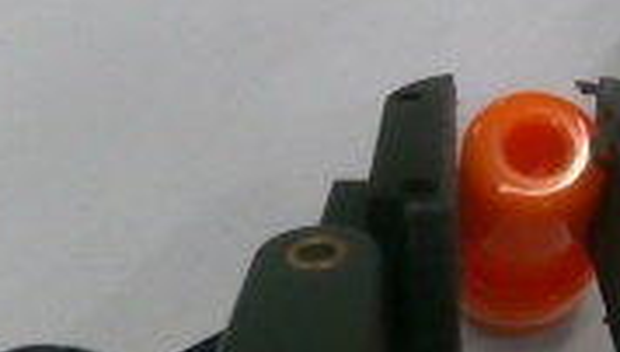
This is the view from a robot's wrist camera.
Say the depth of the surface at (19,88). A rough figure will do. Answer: 14 cm
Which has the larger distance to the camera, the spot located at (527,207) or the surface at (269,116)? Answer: the surface at (269,116)
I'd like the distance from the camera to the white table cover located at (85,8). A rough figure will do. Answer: 15 cm
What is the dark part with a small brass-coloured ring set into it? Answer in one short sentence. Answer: It is part of the robot's gripper.
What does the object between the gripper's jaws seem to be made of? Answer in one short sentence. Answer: It seems to be made of shiny plastic.
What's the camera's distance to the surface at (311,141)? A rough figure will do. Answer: 13 cm
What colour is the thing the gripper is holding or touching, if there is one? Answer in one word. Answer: Orange
